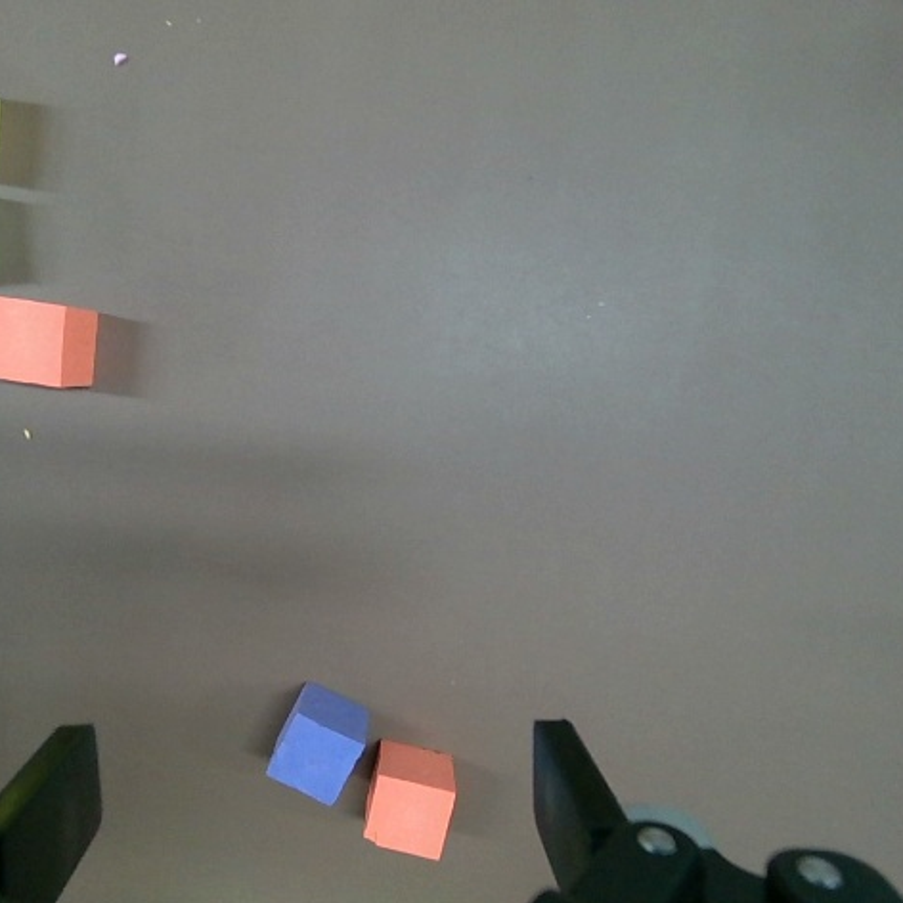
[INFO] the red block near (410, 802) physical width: 65 millimeters
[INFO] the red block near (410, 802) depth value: 572 millimeters
